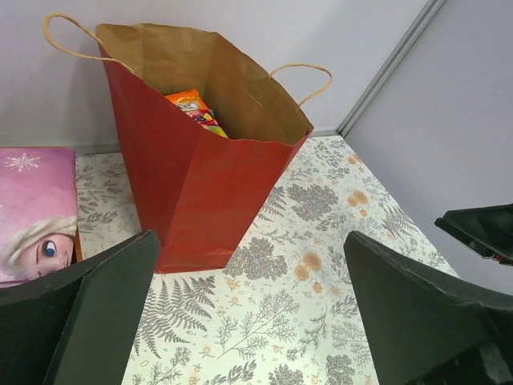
Judging by the photo, is the bag near (202, 184) more to the left or more to the right than the handle near (50, 16)? -> right
The bag near (202, 184) doesn't move. Which direction in the frame, up or down, does the handle near (50, 16) have to travel to reach it? -> down
